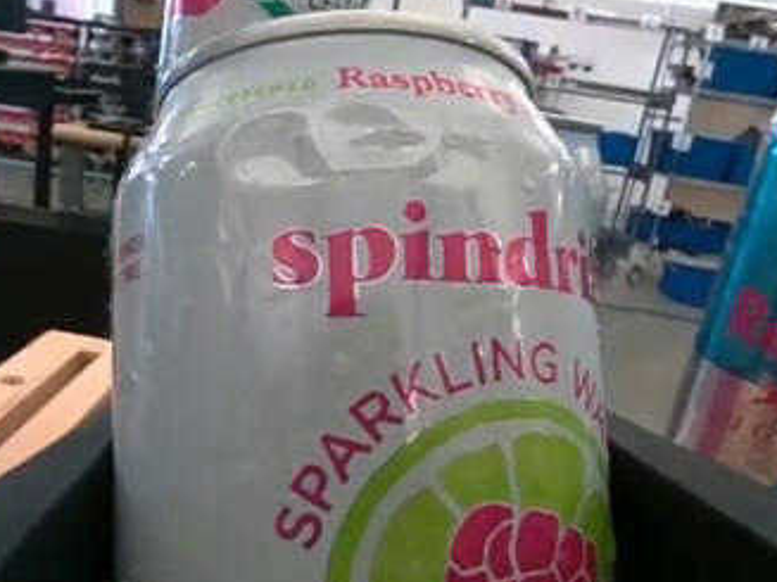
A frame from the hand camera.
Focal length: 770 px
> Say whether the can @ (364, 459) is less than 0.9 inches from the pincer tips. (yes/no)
no
